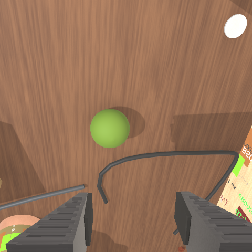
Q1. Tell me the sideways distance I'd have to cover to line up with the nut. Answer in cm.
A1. 11.1 centimeters to the right.

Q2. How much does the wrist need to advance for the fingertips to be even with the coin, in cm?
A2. Around 14.0 centimeters.

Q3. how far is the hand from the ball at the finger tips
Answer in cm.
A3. Around 11.0 centimeters.

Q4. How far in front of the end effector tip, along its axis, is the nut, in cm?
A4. Around 23.3 centimeters.

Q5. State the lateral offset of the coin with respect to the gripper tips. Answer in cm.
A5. 10.3 centimeters to the right.

